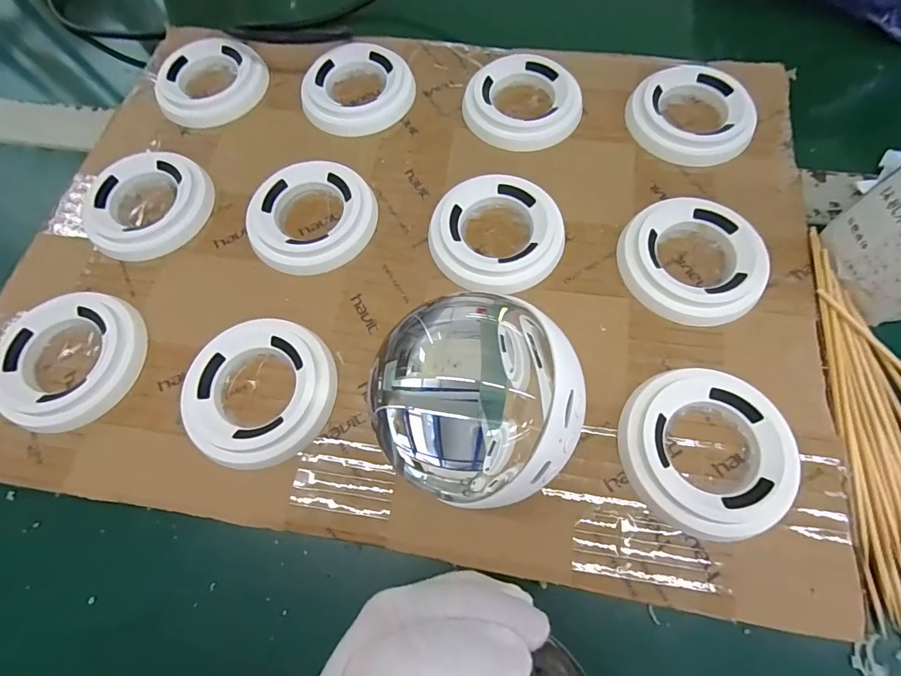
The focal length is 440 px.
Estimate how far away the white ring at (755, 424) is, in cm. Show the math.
Edge pixels: (619, 454), (799, 454)
Actual size ≈ 7.8 cm
Size in pixels = 799 - 619 = 180 px
Depth = focal length × actual size / size in pixels = 440 × 7.8 / 180 = 19.1 cm
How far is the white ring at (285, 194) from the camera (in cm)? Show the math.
Edge pixels: (245, 218), (378, 218)
Actual size ≈ 7.4 cm
Size in pixels = 378 - 245 = 133 px
Depth = focal length × actual size / size in pixels = 440 × 7.4 / 133 = 24.5 cm
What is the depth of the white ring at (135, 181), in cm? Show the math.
Edge pixels: (83, 207), (213, 207)
Actual size ≈ 7.6 cm
Size in pixels = 213 - 83 = 130 px
Depth = focal length × actual size / size in pixels = 440 × 7.6 / 130 = 25.7 cm
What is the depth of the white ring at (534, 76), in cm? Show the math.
Edge pixels: (462, 102), (582, 102)
Actual size ≈ 7.5 cm
Size in pixels = 582 - 462 = 120 px
Depth = focal length × actual size / size in pixels = 440 × 7.5 / 120 = 27.5 cm
